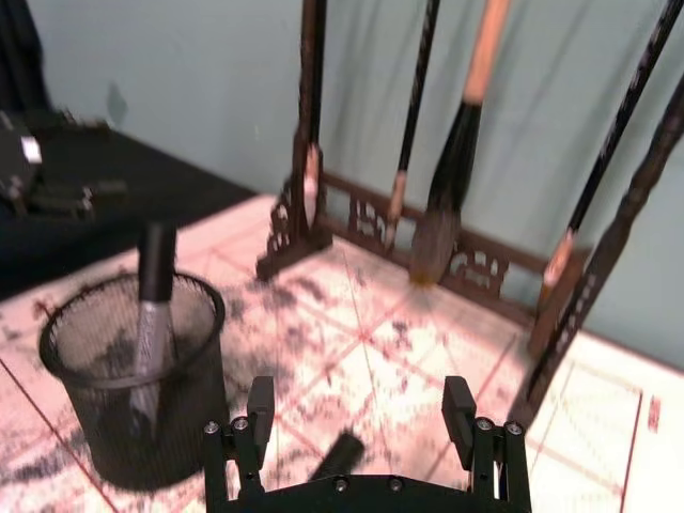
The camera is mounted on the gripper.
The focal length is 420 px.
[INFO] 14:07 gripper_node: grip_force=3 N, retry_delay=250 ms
<question>What is the true 3D distance from the spot at (397, 265) to the marker at (153, 294)?</question>
<answer>0.198 m</answer>
<question>The spot at (510, 480) nearer to the lens than the marker at (153, 294)?</question>
<answer>yes</answer>
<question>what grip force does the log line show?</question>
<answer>the log shows a grip force of 3 N.</answer>
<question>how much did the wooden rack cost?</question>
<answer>can't tell from the photo</answer>
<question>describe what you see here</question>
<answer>a robot gripper is over a pale patterned tabletop with a mesh cup on the left and a dark wooden rack of hanging brushes near a pale blue-green wall.</answer>
<question>Guess how far the holder at (192, 389) is from the lens.</question>
<answer>0.220 m</answer>
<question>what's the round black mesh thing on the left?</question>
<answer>it's a pen cup.</answer>
